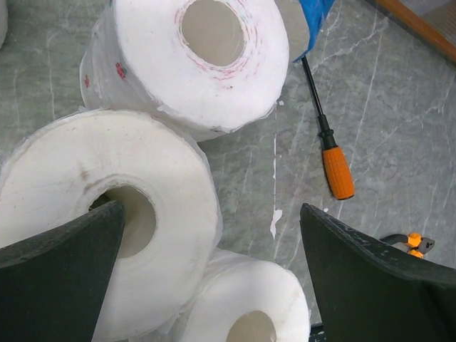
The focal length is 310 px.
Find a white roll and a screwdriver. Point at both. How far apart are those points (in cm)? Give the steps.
White roll: at (107, 152), depth ≈ 14.8 cm
Screwdriver: at (336, 167), depth ≈ 36.8 cm
Offset across the image ≈ 19.1 cm
Depth offset = 36.8 - 14.8 = 22.0 cm
Straight-line distance = sqrt(offset across the image^2 + depth offset^2) = sqrt(19.1^2 + 22.0^2) = 29.1 cm
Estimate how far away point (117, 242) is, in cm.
14.1
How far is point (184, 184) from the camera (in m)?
0.17
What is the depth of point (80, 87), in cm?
23.3
